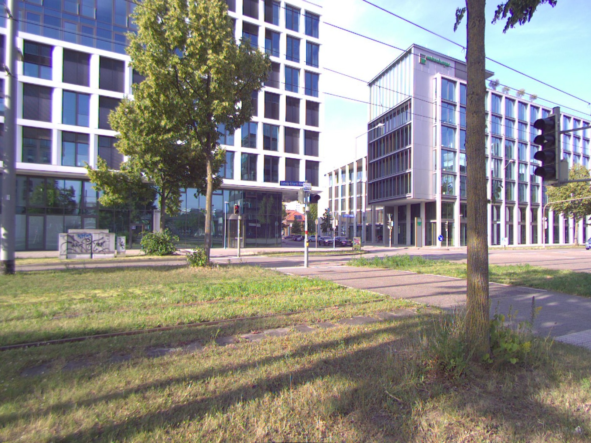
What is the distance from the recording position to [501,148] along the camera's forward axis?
6114cm

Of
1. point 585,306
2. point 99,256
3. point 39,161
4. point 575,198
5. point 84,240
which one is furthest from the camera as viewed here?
point 575,198

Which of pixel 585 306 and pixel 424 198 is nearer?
pixel 585 306

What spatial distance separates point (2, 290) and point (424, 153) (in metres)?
53.4

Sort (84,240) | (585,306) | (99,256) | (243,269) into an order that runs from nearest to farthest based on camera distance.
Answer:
(585,306), (243,269), (99,256), (84,240)

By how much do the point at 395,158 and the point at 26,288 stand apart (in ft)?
183

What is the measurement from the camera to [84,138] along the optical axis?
32094 mm

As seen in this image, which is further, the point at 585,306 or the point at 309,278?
the point at 309,278

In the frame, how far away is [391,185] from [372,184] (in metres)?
7.39

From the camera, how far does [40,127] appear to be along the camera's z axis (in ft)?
100

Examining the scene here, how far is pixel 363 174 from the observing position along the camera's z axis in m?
77.6

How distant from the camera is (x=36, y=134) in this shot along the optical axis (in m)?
30.5

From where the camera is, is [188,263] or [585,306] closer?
[585,306]

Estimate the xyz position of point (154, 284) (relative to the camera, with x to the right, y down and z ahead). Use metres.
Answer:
(-3.38, 1.45, 8.77)

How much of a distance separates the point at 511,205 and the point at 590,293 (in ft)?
208

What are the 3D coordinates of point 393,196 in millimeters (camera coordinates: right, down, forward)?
(15524, -3739, 57190)

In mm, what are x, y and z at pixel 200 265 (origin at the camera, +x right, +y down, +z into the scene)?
(-3300, 1491, 12719)

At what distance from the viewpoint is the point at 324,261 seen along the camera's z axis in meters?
16.8

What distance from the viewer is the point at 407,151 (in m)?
54.3

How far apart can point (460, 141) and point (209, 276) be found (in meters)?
8.56

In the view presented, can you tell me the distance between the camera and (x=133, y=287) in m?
8.43

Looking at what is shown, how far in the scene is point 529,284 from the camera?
913cm

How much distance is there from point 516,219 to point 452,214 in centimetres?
1978
